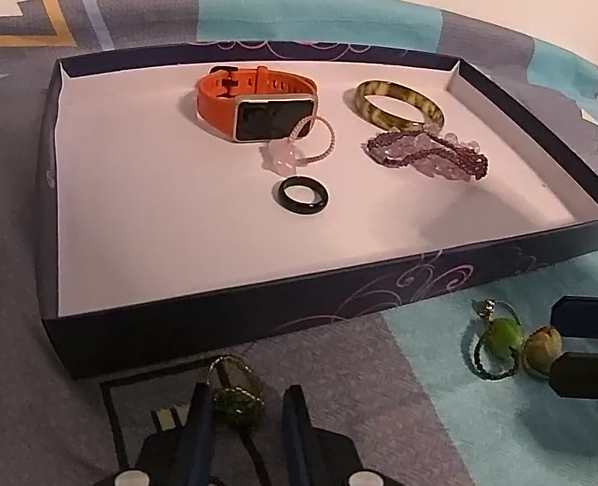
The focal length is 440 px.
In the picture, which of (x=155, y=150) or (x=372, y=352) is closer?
(x=372, y=352)

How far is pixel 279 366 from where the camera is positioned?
0.138 meters

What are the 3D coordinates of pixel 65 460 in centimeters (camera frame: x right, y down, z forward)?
(-6.5, 6.0, 9.9)

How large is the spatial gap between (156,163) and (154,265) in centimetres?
6.3

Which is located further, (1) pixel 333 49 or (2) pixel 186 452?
(1) pixel 333 49

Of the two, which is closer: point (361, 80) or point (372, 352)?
point (372, 352)

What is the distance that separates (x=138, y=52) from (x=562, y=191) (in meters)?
0.281

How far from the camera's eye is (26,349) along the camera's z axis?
119 millimetres

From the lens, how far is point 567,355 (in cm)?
13.3

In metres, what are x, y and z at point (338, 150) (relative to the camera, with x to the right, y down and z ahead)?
(0.022, -0.049, 0.230)

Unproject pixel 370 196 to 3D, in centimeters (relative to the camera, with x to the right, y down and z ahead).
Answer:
(3.4, -2.3, 20.8)

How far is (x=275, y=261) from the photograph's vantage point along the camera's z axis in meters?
0.167

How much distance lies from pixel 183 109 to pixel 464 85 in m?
0.225

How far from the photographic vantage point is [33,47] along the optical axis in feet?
0.901

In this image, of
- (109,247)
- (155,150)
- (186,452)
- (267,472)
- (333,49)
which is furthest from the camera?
(333,49)

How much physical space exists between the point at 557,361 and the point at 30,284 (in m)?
0.194

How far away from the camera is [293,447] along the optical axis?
9.2 cm

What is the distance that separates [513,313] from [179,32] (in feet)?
1.031

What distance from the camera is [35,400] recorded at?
109mm

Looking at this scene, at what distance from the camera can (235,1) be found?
323mm

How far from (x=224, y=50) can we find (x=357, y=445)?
22.9 cm

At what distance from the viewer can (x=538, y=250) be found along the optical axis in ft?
0.588

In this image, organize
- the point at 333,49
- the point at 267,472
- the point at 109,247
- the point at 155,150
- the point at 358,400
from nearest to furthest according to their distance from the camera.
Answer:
the point at 267,472
the point at 358,400
the point at 109,247
the point at 155,150
the point at 333,49
